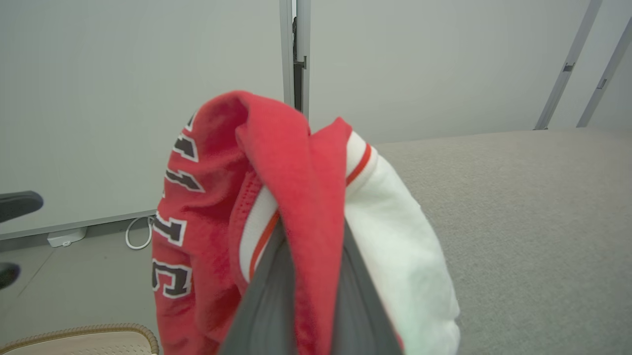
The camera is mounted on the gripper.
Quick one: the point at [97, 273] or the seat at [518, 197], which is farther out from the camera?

point at [97, 273]

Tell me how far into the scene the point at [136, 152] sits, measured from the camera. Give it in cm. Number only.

65.1

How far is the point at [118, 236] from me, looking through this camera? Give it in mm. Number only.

756

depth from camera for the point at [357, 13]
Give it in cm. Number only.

63.3

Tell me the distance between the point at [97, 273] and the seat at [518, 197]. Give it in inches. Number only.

38.2

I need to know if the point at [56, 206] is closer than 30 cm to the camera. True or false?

False.

